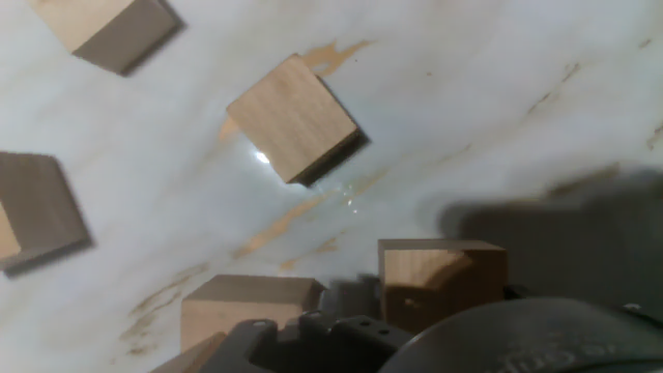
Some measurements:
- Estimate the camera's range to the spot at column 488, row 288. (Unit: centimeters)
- 22.7 cm
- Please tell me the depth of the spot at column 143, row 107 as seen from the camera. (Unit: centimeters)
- 29.3 cm
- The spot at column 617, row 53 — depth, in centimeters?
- 28.0 cm
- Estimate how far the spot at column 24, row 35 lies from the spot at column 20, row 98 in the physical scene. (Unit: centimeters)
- 4.0 cm
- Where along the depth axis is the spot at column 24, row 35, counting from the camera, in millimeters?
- 295 mm
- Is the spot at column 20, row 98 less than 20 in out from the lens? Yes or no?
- yes
